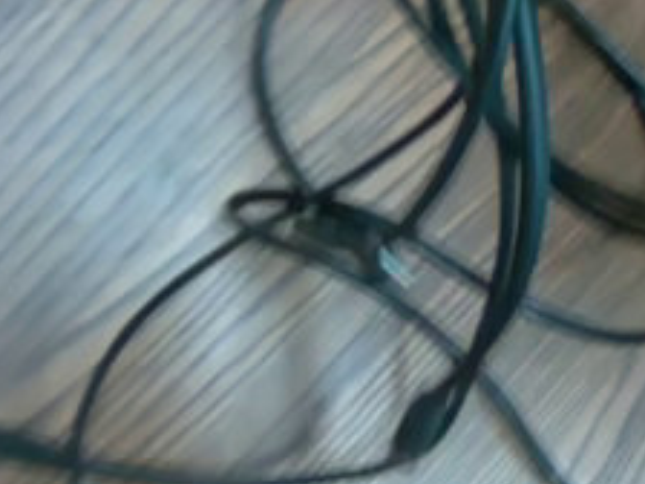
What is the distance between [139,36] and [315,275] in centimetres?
10.3

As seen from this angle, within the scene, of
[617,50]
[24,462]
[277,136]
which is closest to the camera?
[24,462]

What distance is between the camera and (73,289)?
1.111 ft

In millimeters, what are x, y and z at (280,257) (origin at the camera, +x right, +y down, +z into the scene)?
(-13, 6, 351)

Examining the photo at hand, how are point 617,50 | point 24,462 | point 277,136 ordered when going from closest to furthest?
point 24,462 < point 277,136 < point 617,50

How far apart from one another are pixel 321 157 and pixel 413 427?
0.107 metres

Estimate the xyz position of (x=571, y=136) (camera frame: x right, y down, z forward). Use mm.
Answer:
(103, -44, 377)

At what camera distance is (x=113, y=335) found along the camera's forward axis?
1.113 feet

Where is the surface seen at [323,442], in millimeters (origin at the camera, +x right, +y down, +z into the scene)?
(2, 72, 348)

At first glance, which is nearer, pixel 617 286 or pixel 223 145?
pixel 223 145

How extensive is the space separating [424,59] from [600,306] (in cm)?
12.2

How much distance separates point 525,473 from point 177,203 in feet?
0.543

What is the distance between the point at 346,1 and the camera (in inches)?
14.31

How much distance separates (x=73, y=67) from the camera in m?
0.345

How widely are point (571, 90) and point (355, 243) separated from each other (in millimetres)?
112

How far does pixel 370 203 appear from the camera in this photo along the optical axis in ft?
1.175

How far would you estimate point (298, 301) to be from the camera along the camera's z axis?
351 millimetres

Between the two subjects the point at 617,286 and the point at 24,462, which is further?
the point at 617,286

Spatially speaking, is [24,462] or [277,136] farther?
[277,136]

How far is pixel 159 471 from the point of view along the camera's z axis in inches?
13.31

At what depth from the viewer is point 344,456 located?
1.144ft

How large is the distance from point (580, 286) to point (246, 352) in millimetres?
133

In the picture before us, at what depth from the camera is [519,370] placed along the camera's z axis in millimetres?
363
